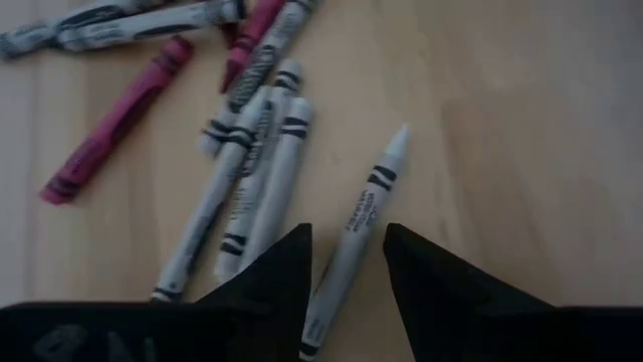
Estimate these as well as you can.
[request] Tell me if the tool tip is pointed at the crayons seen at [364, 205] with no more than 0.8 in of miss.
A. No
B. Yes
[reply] B. Yes
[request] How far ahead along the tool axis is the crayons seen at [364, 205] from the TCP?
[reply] 8 mm.
